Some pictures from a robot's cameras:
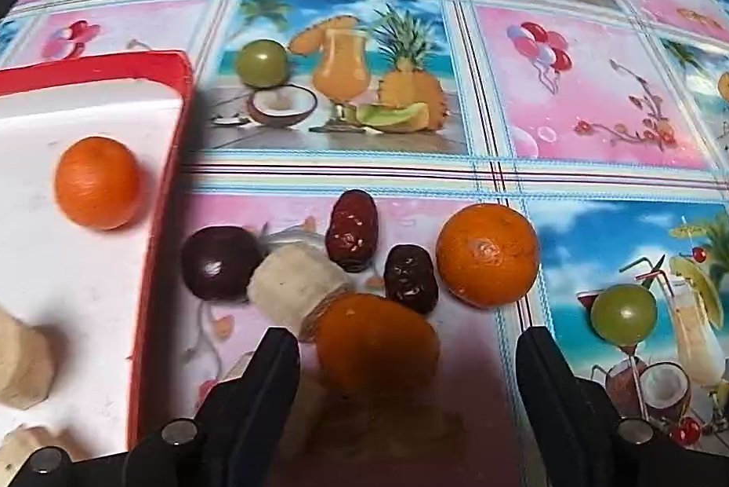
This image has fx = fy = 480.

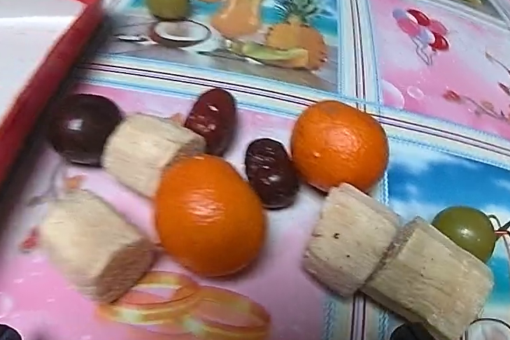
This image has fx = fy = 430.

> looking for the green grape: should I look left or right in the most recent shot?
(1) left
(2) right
(2) right
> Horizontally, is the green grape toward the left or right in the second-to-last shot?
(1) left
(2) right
(2) right
